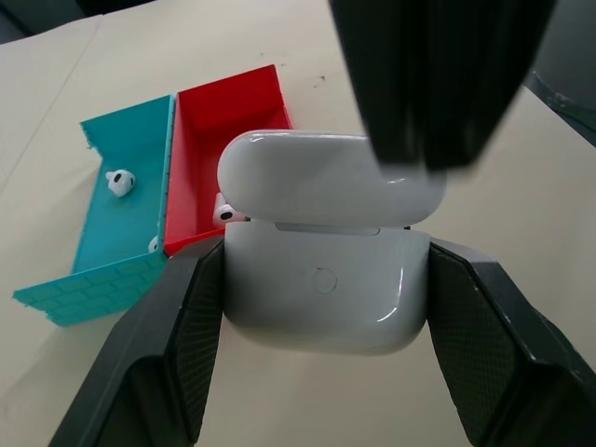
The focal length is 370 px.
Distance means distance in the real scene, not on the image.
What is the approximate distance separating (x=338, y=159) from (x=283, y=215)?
1.7 centimetres

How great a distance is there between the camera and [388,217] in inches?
3.16

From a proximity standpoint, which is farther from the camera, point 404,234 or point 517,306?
point 404,234

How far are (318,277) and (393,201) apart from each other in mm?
24

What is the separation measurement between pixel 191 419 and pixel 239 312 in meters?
0.026

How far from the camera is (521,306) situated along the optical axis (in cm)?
6.3

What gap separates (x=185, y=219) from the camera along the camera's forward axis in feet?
0.795

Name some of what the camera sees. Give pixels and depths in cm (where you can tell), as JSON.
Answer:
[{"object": "teal tray", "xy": [120, 233]}, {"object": "white case", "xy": [326, 279], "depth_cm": 8.4}, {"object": "red tray", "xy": [200, 140], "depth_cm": 32.0}]

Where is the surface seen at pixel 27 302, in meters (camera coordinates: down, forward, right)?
(0.045, 0.211, -0.156)

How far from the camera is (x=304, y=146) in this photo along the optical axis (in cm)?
8.1

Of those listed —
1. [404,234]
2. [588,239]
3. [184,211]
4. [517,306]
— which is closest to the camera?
[517,306]

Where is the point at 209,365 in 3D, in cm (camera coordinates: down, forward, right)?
(3.1, 7.9, -1.9)

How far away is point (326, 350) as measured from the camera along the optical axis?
84 millimetres

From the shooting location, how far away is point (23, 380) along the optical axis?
19.8 centimetres

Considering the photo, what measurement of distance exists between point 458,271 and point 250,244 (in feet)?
0.153

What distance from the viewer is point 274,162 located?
82mm

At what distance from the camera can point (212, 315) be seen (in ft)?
0.267

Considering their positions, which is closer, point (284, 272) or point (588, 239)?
point (284, 272)
